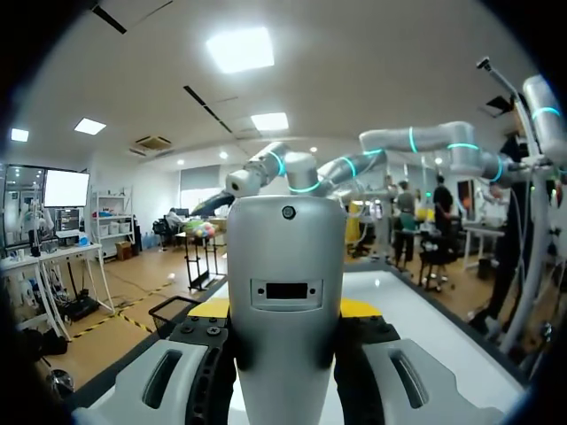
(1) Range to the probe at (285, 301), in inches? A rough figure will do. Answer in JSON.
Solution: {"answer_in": 3}
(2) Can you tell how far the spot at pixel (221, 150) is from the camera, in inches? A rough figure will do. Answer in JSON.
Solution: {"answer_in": 163}
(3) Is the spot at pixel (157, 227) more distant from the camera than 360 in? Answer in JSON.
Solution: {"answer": false}
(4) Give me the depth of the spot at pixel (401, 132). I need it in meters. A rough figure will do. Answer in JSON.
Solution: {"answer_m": 0.56}
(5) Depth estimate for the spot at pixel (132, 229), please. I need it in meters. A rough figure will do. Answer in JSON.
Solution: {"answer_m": 3.51}
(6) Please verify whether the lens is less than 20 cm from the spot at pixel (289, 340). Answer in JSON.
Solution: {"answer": true}
